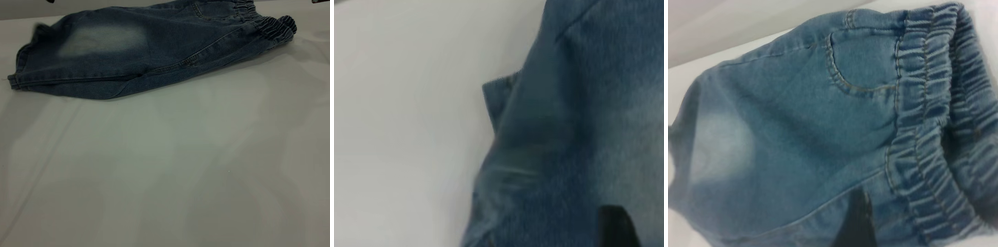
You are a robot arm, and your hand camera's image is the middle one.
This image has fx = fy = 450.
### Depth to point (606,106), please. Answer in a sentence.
Point (606,106) is at a depth of 25.3 centimeters.

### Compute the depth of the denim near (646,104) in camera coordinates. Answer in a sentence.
Looking through the camera, the denim near (646,104) is about 24.8 centimeters away.

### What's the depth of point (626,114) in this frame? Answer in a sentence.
Measured from the camera, point (626,114) is 25.0 centimeters away.

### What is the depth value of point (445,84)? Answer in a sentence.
The z-distance from the camera to point (445,84) is 28.3 centimeters.

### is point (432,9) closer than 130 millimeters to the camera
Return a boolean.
false

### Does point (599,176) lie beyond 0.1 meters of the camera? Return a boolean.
true

